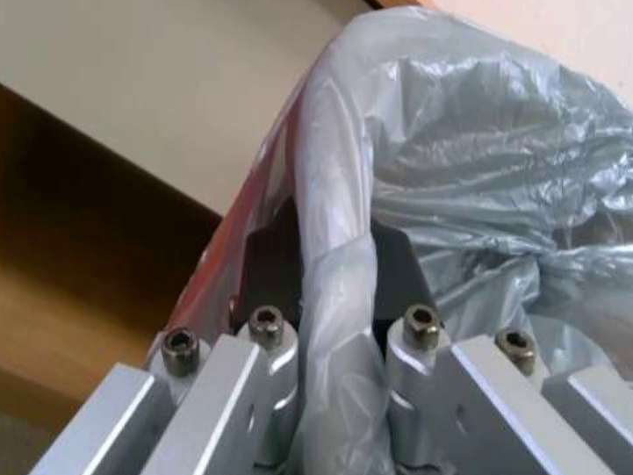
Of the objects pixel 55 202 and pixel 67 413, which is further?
pixel 55 202

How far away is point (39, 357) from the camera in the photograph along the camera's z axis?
1.263 ft

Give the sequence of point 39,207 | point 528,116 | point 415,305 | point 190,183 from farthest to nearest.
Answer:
point 39,207 > point 190,183 > point 528,116 > point 415,305

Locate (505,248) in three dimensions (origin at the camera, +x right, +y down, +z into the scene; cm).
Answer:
(7.0, 0.3, 16.5)

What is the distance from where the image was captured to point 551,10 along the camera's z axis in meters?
0.603

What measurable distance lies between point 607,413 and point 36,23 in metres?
0.285

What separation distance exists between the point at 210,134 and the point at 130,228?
0.319 meters

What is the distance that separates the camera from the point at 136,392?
0.255ft

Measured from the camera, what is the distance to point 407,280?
4.23 inches

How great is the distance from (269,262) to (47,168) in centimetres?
52.1

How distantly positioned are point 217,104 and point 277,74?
0.042m

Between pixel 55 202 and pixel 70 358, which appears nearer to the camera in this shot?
pixel 70 358

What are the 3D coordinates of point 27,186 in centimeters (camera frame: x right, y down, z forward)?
(-34.4, -4.5, 47.8)

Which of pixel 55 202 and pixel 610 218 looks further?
pixel 55 202

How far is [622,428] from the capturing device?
0.073 meters

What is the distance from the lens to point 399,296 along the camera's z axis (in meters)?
0.104

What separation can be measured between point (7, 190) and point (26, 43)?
11.45 inches

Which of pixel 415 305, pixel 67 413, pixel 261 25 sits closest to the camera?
pixel 415 305

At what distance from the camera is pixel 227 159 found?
0.289 metres

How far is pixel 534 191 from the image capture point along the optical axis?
0.161 m

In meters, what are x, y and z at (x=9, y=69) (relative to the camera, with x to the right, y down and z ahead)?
(-0.188, -0.077, 0.242)

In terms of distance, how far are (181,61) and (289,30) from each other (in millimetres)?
67

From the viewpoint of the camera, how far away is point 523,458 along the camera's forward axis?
0.221 feet
